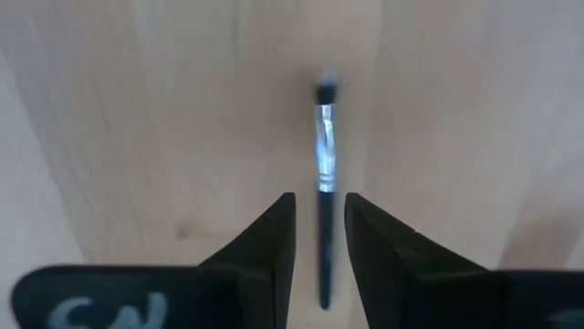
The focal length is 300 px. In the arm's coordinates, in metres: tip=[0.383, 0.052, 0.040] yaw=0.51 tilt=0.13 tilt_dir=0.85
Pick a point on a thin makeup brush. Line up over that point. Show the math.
Thin makeup brush: at (324, 174)
Going straight down, the gripper lands at: (303, 181)
Error right in the picture ≈ 0.010 m
Error up in the picture ≈ 0.003 m
Picture right, in the arm's axes = (cos(yaw), sin(yaw)) = (cos(0.51), sin(0.51)) = (0.873, 0.488)
Picture up, in the arm's axes = (-sin(yaw), cos(yaw)) = (-0.488, 0.873)
Move = error right × picture right + error up × picture up = 0.010 × (0.873, 0.488) + 0.003 × (-0.488, 0.873) = (0.007, 0.007) m
Target = tip + move = (0.383, 0.052) + (0.007, 0.007) = (0.390, 0.059) m
Length of the move = √(0.007² + 0.007²) = 0.010 m
Lined up before the move (within 0.02 m)? 0.010 < 0.02, so yes
